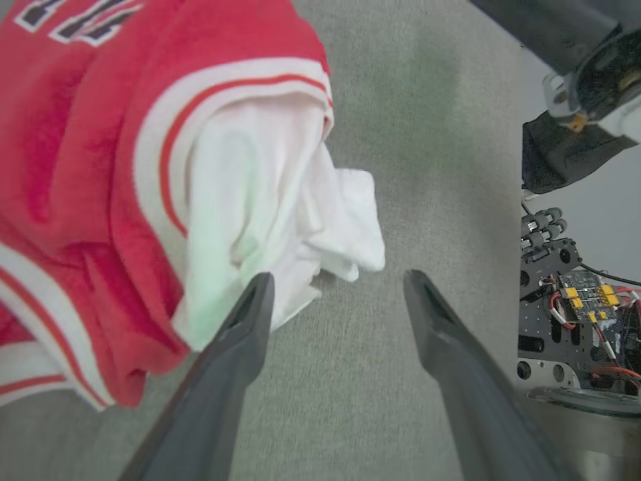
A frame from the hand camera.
- camera-to-garment at (83,168) distance: 4.0 inches.
- range to point (179,105): 3.8 inches.
- sensor-to-point (582,145) distance: 21.1 inches.
- nearer of point (17,198) and point (607,384): Point (17,198).
- camera depth of point (145,45): 4.2 inches.
- camera range to point (111,137): 4.1 inches.
